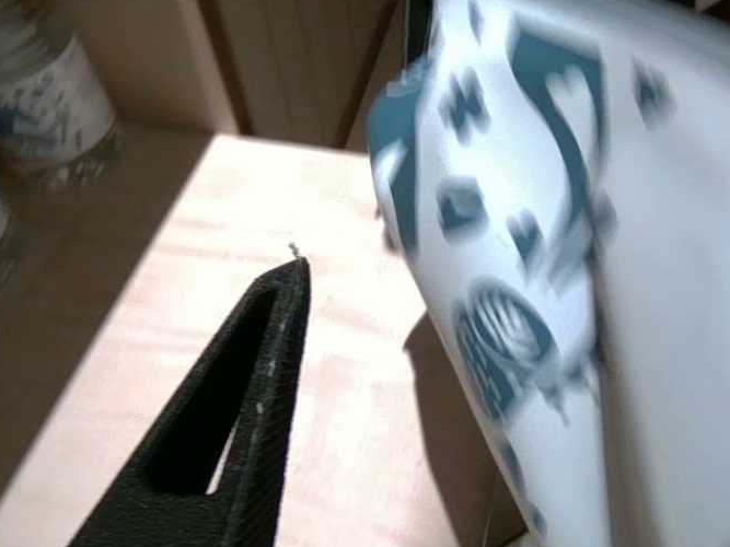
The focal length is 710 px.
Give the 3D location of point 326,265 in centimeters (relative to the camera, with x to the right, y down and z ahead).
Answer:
(-2.0, -0.4, 38.7)

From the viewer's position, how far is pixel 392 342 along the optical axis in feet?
1.159

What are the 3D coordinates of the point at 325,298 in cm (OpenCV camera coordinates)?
(-2.0, 1.3, 37.4)

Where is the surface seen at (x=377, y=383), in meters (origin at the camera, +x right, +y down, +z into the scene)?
(0.006, 0.053, 0.341)

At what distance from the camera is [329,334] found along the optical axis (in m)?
0.360

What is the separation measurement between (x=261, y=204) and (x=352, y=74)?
1.159m

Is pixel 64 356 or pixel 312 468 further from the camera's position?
pixel 64 356

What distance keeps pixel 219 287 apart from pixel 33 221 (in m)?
0.124

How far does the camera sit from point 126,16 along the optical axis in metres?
0.401

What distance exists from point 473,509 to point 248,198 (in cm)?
21.7

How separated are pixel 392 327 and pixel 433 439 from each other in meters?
0.063

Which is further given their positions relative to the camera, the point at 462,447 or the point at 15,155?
the point at 15,155

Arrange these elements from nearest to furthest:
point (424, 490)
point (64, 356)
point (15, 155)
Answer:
point (424, 490)
point (64, 356)
point (15, 155)

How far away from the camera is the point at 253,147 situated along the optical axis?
444 mm

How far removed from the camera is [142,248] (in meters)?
0.403

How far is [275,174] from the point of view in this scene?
0.429 metres

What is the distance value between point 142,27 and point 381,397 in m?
0.243

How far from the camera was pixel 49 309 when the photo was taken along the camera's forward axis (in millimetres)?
382

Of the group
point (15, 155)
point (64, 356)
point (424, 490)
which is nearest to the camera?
point (424, 490)

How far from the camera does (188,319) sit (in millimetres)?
371

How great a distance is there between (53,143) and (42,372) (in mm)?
130

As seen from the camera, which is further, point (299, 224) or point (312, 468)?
point (299, 224)

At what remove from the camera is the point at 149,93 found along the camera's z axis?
444mm
